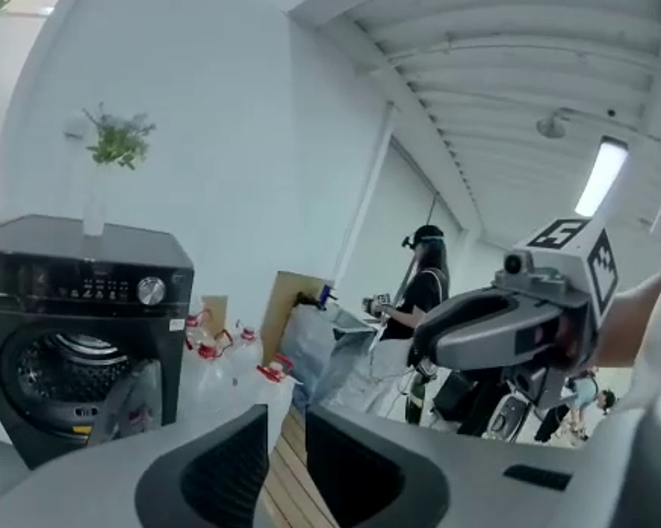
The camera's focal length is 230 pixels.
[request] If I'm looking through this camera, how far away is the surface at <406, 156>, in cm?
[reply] Somewhere near 250 cm.
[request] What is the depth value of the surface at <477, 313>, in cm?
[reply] Depth: 18 cm.
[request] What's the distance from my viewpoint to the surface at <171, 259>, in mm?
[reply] About 494 mm.
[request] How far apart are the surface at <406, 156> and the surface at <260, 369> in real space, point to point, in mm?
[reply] 2593 mm or so.
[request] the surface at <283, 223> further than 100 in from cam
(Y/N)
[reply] N
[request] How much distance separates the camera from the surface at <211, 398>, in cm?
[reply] It's roughly 67 cm from the lens.
